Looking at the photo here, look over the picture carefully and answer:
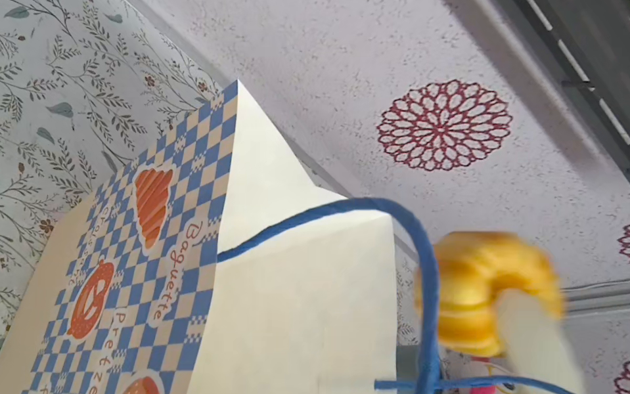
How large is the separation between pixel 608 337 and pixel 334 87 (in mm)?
645

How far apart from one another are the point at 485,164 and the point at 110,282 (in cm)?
67.7

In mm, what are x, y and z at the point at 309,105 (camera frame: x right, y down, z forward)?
(-16, -135, 738)

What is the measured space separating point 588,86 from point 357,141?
305 millimetres

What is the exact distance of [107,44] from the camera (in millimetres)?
518

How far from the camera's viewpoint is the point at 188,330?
17.8 centimetres

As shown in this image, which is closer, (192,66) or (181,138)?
(181,138)

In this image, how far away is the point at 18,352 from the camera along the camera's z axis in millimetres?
280

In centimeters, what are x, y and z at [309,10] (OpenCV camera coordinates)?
(-1.3, -23.1, 62.3)

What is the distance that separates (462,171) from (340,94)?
0.779 ft

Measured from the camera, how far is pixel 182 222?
21.8cm

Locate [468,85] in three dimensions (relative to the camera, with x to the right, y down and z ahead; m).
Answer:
(0.190, -0.139, 0.700)

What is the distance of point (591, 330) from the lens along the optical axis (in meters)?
0.982

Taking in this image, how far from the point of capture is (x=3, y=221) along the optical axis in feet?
1.168

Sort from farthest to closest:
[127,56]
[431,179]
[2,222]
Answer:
[431,179], [127,56], [2,222]

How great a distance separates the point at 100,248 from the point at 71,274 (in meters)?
0.036

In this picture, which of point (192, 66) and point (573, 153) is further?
point (573, 153)

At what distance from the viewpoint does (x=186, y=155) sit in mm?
248

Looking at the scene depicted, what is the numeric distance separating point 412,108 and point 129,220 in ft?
1.804

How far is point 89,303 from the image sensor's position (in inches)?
9.54

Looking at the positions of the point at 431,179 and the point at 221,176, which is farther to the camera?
the point at 431,179

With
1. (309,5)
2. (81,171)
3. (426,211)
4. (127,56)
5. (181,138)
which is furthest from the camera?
(426,211)

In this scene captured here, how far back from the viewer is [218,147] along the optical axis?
22.8cm
